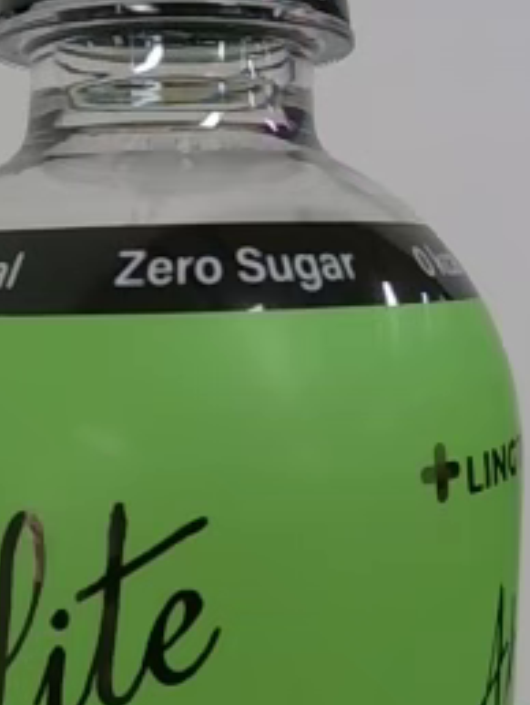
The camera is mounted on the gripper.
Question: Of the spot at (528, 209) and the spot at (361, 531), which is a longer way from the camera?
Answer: the spot at (528, 209)

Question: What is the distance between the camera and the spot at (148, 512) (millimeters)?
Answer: approximately 74 mm

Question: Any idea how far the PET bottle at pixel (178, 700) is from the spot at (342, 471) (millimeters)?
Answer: approximately 20 mm

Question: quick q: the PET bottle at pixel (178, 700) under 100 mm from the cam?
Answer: yes

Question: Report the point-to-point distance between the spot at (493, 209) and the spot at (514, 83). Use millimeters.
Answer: approximately 41 mm

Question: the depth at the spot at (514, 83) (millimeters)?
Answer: approximately 356 mm

